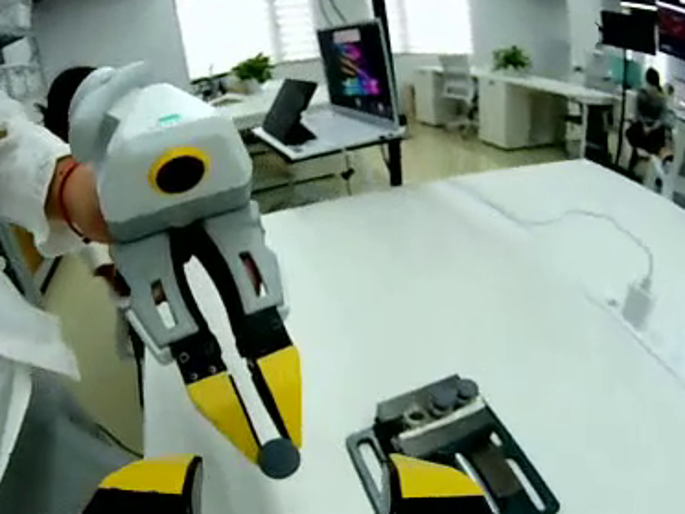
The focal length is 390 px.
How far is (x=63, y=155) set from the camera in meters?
0.225

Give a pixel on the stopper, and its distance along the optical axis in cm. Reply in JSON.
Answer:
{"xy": [278, 457], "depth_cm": 15.0}

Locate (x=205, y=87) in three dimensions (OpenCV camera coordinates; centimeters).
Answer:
(-121.9, -159.7, 322.8)

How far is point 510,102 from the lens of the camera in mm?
3228

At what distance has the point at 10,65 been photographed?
5.051ft

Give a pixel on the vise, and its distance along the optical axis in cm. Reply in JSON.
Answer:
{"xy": [455, 450], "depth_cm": 26.1}

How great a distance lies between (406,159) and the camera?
332.9 centimetres

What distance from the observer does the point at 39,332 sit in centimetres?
21.3

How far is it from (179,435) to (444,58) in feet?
14.734

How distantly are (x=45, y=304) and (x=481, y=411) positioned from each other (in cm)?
232.4

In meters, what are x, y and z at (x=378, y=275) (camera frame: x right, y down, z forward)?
(0.049, 0.025, 0.532)

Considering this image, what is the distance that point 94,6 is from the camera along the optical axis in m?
2.928

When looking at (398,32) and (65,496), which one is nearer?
(65,496)

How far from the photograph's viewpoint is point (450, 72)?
375.9cm

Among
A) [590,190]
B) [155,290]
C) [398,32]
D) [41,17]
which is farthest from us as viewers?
[398,32]

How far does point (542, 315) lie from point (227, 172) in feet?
1.374

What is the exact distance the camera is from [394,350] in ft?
1.341

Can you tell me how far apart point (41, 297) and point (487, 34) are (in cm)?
565.9

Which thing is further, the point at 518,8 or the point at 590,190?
the point at 518,8
